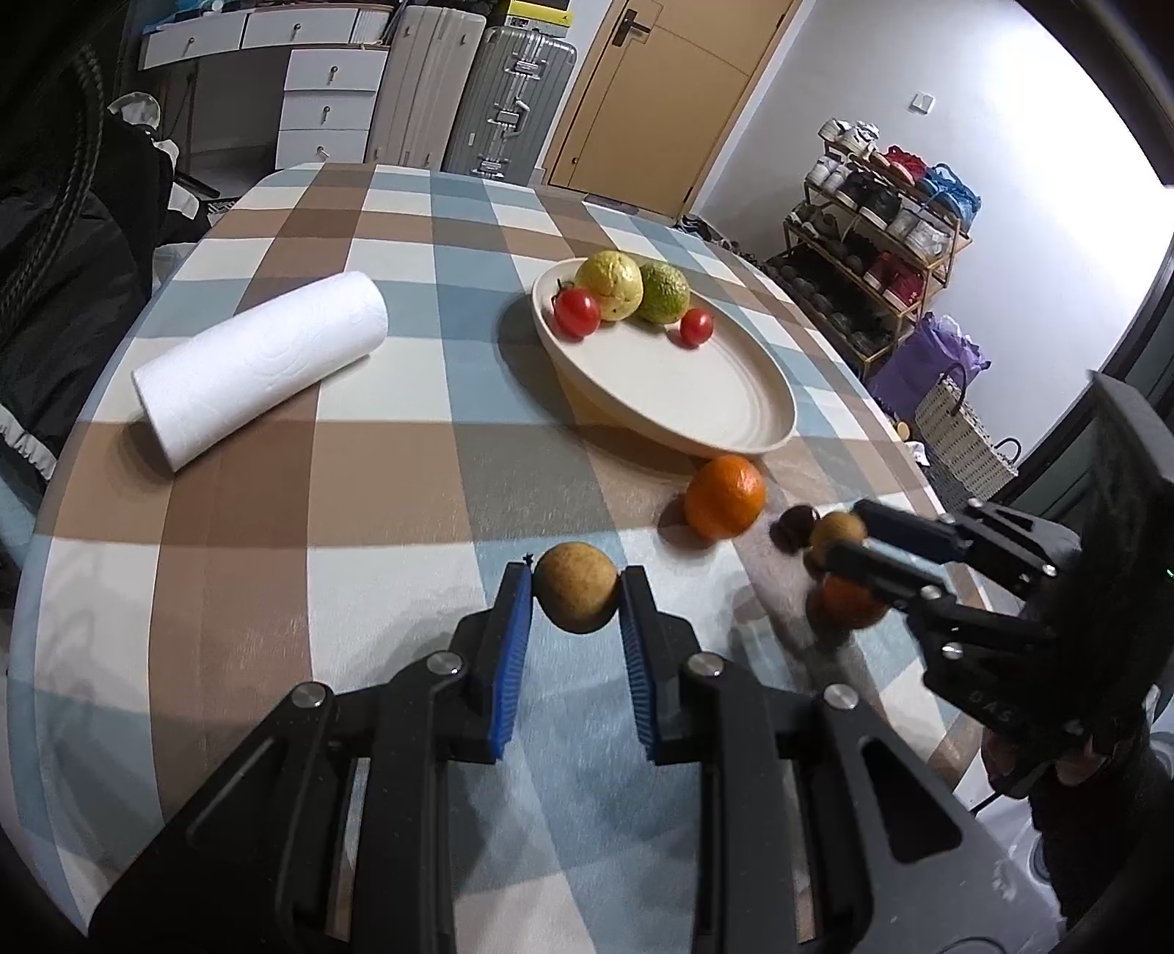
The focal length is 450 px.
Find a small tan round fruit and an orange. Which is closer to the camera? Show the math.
Small tan round fruit: at (574, 595), depth ≈ 11.5 cm
Orange: at (725, 496), depth ≈ 19.2 cm
Comparison: 11.5 < 19.2
Closer to the camera: small tan round fruit
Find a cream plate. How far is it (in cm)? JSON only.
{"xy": [683, 390], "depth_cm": 29.4}
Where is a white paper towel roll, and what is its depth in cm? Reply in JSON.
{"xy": [261, 368], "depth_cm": 14.9}
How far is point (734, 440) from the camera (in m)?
0.276
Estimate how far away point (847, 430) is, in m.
0.371
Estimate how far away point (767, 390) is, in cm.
31.9
